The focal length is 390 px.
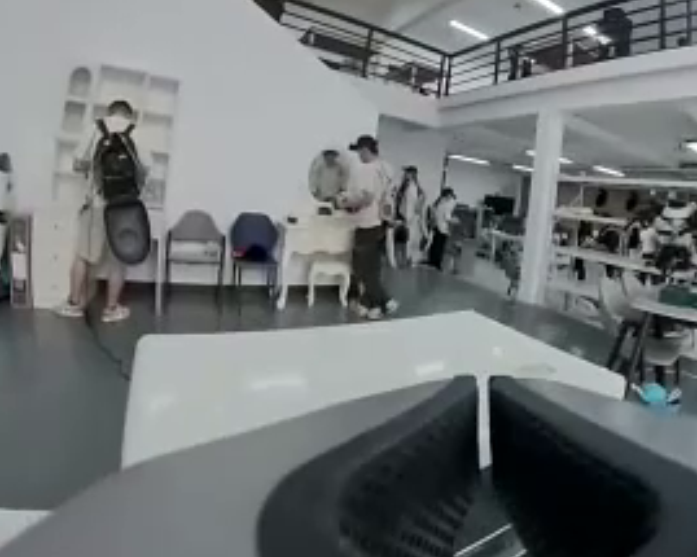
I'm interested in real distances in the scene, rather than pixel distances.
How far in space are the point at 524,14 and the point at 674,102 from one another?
16.542 ft

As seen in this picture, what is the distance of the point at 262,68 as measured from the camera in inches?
134.76

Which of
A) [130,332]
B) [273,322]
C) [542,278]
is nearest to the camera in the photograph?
[130,332]

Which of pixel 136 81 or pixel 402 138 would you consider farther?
pixel 402 138

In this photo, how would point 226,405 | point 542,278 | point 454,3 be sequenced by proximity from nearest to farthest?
point 226,405
point 542,278
point 454,3

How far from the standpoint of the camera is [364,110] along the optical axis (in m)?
3.963

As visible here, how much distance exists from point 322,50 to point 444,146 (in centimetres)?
289.9

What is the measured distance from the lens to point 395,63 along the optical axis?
18.986ft

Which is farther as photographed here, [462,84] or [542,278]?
[462,84]

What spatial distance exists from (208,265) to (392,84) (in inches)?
139.38

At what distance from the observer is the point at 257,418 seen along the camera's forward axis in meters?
0.292

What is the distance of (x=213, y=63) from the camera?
3.227m

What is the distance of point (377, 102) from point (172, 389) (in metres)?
5.428

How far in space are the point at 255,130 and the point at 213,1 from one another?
4.101 ft

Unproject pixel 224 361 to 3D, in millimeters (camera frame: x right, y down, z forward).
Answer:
(-112, 75, 369)

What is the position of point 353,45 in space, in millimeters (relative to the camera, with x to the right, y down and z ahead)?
(-87, -3384, 5194)

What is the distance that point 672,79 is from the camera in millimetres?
2243

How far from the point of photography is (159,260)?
3.188 m

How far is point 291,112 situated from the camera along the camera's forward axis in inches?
144.07

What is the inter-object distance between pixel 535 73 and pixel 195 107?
4240 mm

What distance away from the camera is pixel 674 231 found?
254.6cm

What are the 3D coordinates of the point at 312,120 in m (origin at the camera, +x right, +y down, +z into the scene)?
(-0.415, -1.541, 3.772)
